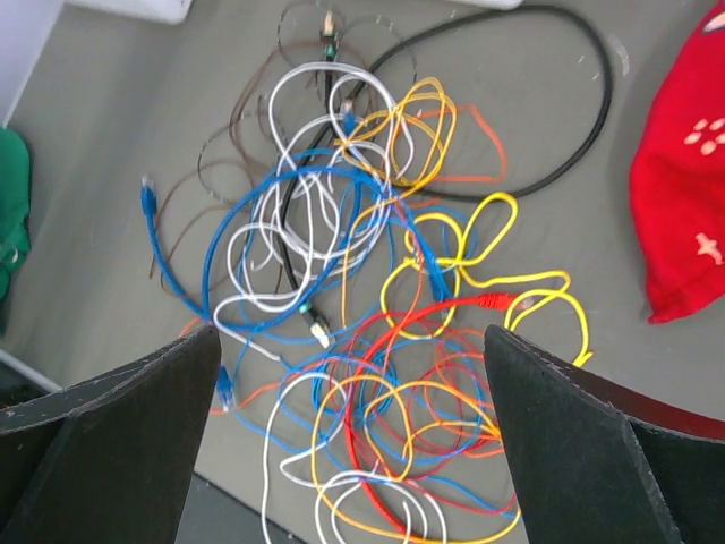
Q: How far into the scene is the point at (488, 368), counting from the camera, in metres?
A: Close to 0.145 m.
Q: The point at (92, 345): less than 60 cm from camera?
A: yes
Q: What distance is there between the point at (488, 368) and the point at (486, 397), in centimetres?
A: About 23.5 cm.
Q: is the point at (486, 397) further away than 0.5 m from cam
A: no
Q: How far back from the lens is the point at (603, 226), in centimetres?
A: The camera is 36.5 cm from the point at (603, 226).
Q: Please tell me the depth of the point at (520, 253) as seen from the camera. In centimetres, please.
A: Approximately 37.9 cm.
